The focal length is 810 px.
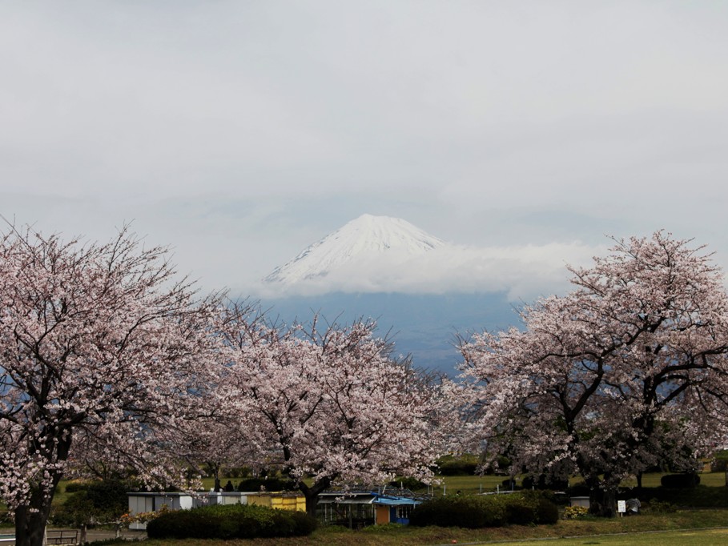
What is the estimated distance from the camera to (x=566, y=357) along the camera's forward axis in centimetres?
3507

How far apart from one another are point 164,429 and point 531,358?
16847 millimetres

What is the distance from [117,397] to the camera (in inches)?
977

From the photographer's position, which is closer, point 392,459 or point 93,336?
point 93,336

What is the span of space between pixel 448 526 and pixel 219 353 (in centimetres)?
1113

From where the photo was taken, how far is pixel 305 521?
91.8 ft

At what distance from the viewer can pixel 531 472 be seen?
124 feet

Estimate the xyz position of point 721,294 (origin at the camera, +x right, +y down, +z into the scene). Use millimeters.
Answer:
(15420, 916, 34543)

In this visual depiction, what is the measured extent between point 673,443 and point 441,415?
11555 millimetres

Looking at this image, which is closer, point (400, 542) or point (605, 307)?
point (400, 542)

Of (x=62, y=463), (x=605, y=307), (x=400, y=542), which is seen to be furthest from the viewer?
(x=605, y=307)

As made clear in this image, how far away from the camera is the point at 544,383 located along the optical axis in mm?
35925

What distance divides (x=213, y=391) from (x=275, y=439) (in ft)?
11.5

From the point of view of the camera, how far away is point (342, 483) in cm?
3124

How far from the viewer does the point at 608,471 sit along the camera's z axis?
3540 centimetres

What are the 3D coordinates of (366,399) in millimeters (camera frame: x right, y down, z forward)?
(95, 4935, 31297)

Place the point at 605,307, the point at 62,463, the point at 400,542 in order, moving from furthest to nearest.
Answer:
the point at 605,307
the point at 400,542
the point at 62,463

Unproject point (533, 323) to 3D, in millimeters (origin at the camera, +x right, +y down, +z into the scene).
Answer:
(7696, 2307, 36428)

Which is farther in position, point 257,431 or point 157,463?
point 257,431

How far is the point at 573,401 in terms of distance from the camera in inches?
1480

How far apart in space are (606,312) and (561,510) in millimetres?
9307

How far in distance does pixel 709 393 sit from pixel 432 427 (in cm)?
1618

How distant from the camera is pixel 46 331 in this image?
23.2 meters
